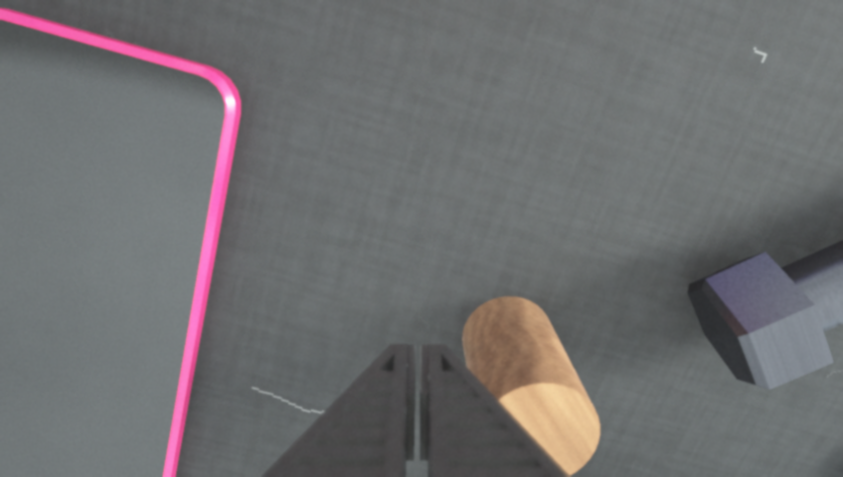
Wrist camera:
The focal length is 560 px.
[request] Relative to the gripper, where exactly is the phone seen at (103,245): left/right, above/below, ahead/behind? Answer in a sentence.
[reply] Go 3.3in left, 0.5in up and 1.7in forward.
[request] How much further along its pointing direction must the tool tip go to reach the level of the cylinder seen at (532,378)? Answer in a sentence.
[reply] It's 0.4in.
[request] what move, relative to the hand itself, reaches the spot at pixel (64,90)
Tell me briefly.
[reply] 3.4in left, 2.1in up and 1.7in forward in the gripper frame.
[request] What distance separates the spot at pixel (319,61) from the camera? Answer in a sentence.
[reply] The spot at pixel (319,61) sits about 5.8in away.
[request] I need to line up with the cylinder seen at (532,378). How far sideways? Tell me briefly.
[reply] Roughly 1.0in right.
